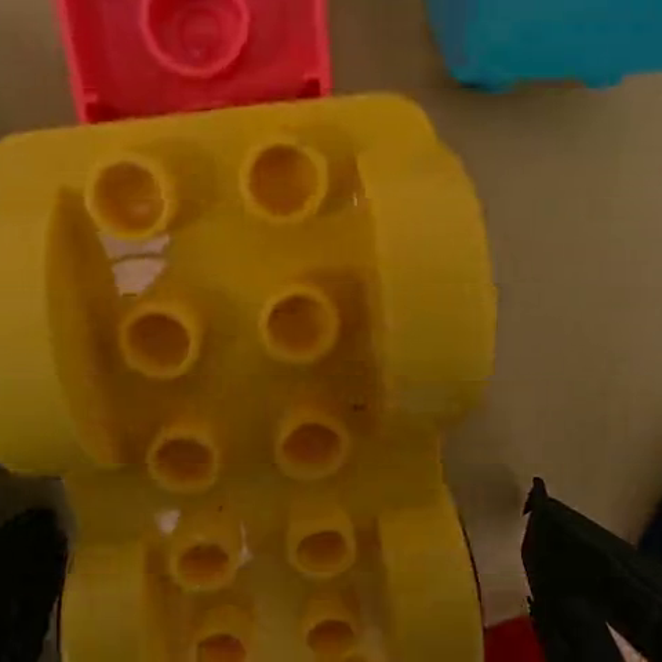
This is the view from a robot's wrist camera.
- Would reaching the light-blue block at <499, 44> require the gripper fingertips to move farther than 4 centimeters in a straight line? Yes or no?
- Yes.
- Taking the light-blue block at <499, 44> as reference, does the red block at <144, 55> lie to the right or left of it in the picture?
- Left.
- For the light-blue block at <499, 44>, the stationary target, which direction must the yellow block at <239, 406> be moved horizontally in the image?
- Right.
- in the photo, does the yellow block at <239, 406> have to go down or up to get to the light-blue block at <499, 44>?
- Up.
- To put the yellow block at <239, 406> at the red block at <144, 55>, which way in the frame must it move? Answer with up or down.
- Up.
